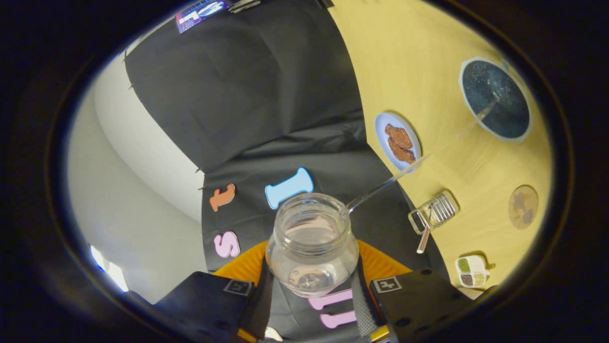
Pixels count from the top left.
(1) nearer the camera? the point at (344, 110) or the thin stream seen at (421, 159)
Solution: thin stream seen at (421, 159)
(2) Can you tell how far the point at (321, 118) is from the camera? [inches] Roughly is fine.
Solution: 44
(3) what is distance of the ribbed jar seen at (434, 212) to the camera
[inches] Roughly is fine.
Solution: 11
